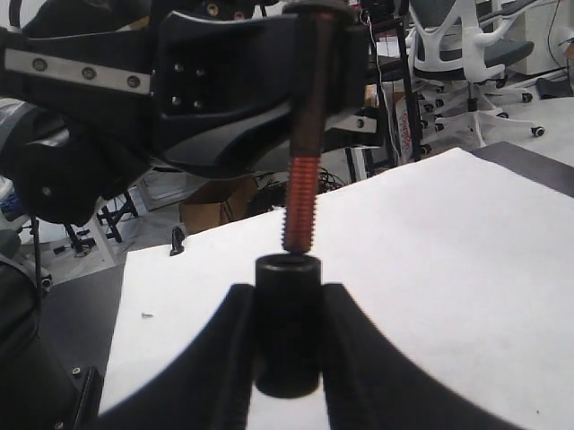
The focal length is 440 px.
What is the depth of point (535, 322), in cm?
39.4
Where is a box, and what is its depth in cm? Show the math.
Location: (220, 203)
Endpoints: (180, 214), (257, 190)
Size in the image = sqrt((257 - 180)**2 + (214 - 190)**2) = 81 px
Real size ~ 40.0 cm
Distance from the camera = focal length * real size / size in the image = 440 * 40.0 / 81 = 217.3 cm
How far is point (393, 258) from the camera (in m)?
0.532
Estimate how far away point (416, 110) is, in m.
2.254
